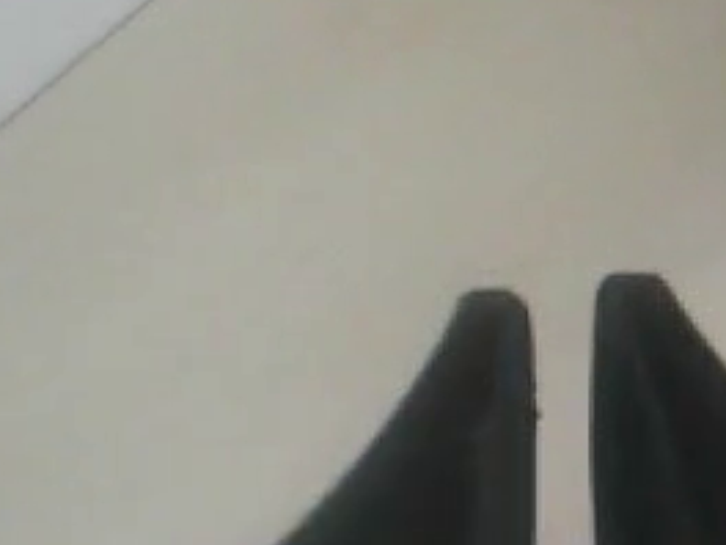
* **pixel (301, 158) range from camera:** 573 mm
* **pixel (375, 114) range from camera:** 553 mm
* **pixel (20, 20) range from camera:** 608 mm
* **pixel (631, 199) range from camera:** 481 mm
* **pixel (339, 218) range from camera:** 557 mm
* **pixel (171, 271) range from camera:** 608 mm
